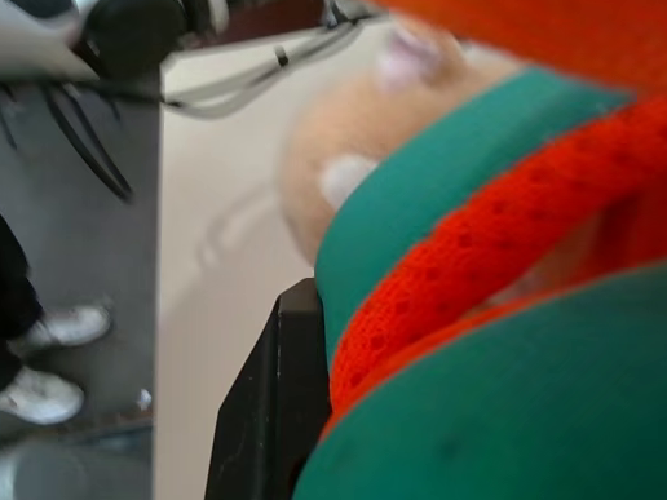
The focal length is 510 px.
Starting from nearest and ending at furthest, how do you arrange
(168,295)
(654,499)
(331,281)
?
(654,499)
(331,281)
(168,295)

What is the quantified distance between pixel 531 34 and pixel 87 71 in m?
0.27

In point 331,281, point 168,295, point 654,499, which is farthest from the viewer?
point 168,295

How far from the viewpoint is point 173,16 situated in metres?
0.27

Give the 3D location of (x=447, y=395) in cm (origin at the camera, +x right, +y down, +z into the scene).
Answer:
(1.1, 1.4, 5.1)

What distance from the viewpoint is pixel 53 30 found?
24.1cm

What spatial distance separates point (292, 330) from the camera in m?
0.07

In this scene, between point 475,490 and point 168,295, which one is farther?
point 168,295

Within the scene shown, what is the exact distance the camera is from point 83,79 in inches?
10.62

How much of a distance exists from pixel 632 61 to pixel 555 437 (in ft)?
0.12

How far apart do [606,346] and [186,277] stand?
338 millimetres

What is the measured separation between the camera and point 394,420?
0.169 ft

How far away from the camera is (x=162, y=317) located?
345 millimetres

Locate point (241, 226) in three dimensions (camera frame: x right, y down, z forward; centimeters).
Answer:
(-7.1, -1.8, 38.8)

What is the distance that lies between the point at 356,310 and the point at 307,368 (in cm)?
1.0

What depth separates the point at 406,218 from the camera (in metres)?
0.07

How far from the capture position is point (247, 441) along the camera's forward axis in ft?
0.21

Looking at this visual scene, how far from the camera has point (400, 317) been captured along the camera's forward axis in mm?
60

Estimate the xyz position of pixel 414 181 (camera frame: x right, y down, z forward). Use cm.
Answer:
(1.1, -0.9, 7.0)

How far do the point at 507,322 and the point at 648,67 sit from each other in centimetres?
3.0

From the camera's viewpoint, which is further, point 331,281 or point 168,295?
point 168,295

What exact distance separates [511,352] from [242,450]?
0.03 metres
